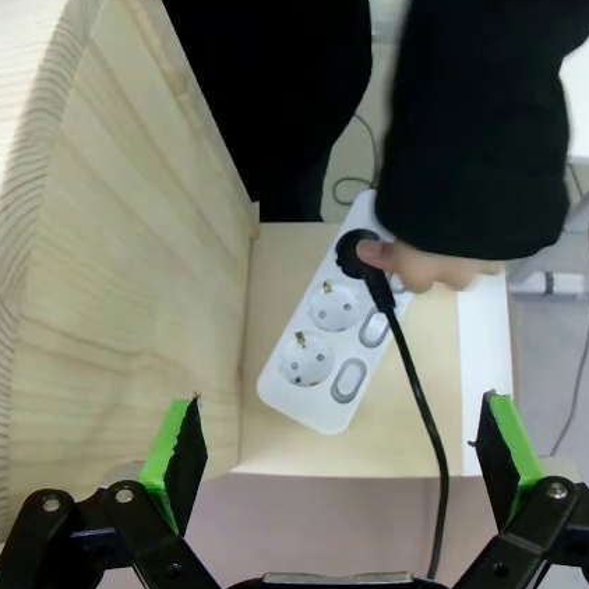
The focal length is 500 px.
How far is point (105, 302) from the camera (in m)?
0.160
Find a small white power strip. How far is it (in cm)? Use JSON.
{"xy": [330, 337], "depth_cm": 34.0}
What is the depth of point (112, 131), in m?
0.159
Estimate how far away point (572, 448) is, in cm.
117.6
